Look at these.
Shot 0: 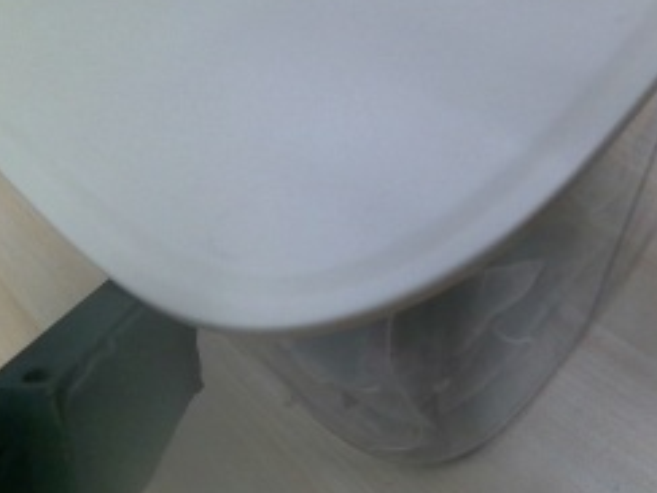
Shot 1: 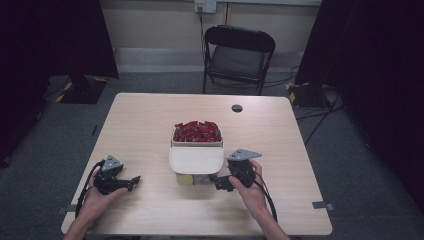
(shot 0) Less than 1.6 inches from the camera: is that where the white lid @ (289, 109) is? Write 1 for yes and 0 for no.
0
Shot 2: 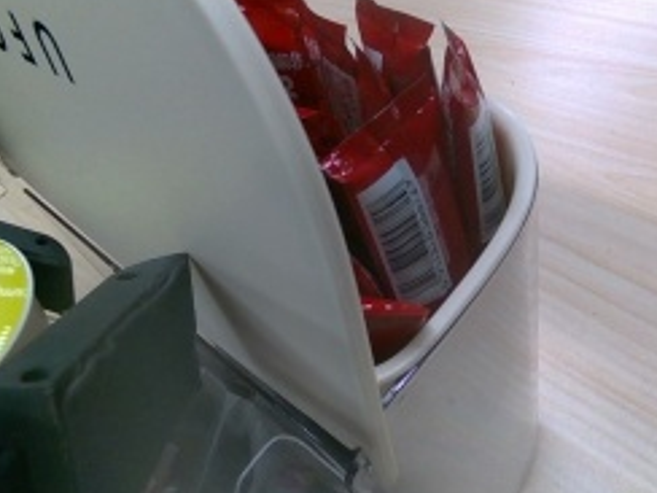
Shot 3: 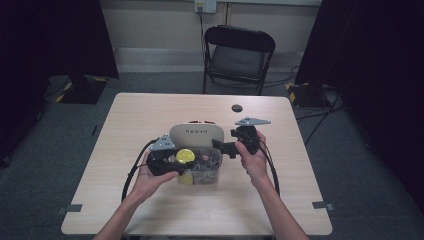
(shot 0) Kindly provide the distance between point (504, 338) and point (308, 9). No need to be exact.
3 inches
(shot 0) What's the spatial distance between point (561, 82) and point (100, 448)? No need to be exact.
3 inches
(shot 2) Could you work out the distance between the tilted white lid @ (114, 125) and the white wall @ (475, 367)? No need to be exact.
3 inches
